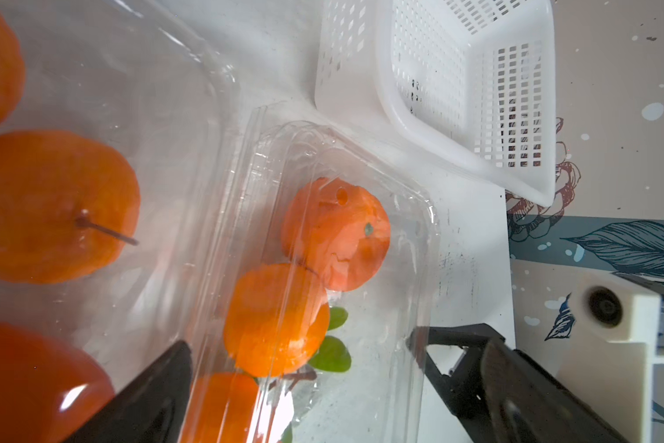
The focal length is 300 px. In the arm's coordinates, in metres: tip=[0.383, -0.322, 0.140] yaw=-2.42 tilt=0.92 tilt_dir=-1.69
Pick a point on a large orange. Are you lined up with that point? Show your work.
Large orange: pixel (335, 227)
Where the gripper would land if lowered straight down: (196, 287)
Offset right in the image ≈ 0.059 m
Offset up in the image ≈ 0.034 m
Image right, in the arm's axes = (cos(yaw), sin(yaw)) = (cos(-2.42), sin(-2.42)) = (-0.751, -0.661)
Image up, in the arm's axes = (-sin(yaw), cos(yaw)) = (0.661, -0.751)
Move = offset right × image right + offset up × image up = 0.059 × (-0.751, -0.661) + 0.034 × (0.661, -0.751) = (-0.022, -0.065) m
Goal = tip + move = (0.383, -0.322) + (-0.022, -0.065) = (0.361, -0.387) m
Distance to move = √((-0.022)² + (-0.065)²) = 0.069 m
Lined up (within 0.02 m)? 0.069 ≥ 0.02, so no
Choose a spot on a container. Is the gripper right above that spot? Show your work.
Container: pixel (128, 82)
Where the gripper would land if lowered straight down: (196, 287)
Offset right in the image ≈ -0.041 m
Offset up in the image ≈ 0.109 m
Image right, in the arm's axes = (cos(yaw), sin(yaw)) = (cos(-2.42), sin(-2.42)) = (-0.751, -0.661)
Image up, in the arm's axes = (-sin(yaw), cos(yaw)) = (0.661, -0.751)
Move = offset right × image right + offset up × image up = -0.041 × (-0.751, -0.661) + 0.109 × (0.661, -0.751) = (0.103, -0.055) m
Goal = tip + move = (0.383, -0.322) + (0.103, -0.055) = (0.486, -0.377) m
Distance to move = √(0.103² + (-0.055)²) = 0.117 m
Lined up (within 0.02 m)? 0.117 ≥ 0.02, so no
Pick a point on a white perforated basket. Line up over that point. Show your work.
White perforated basket: pixel (435, 60)
Where the gripper would land if lowered straight down: (196, 287)
Offset right in the image ≈ 0.287 m
Offset up in the image ≈ 0.231 m
Image right, in the arm's axes = (cos(yaw), sin(yaw)) = (cos(-2.42), sin(-2.42)) = (-0.751, -0.661)
Image up, in the arm's axes = (-sin(yaw), cos(yaw)) = (0.661, -0.751)
Move = offset right × image right + offset up × image up = 0.287 × (-0.751, -0.661) + 0.231 × (0.661, -0.751) = (-0.063, -0.363) m
Goal = tip + move = (0.383, -0.322) + (-0.063, -0.363) = (0.320, -0.685) m
Distance to move = √((-0.063)² + (-0.363)²) = 0.368 m
Lined up already (within 0.02 m)? 0.368 ≥ 0.02, so no
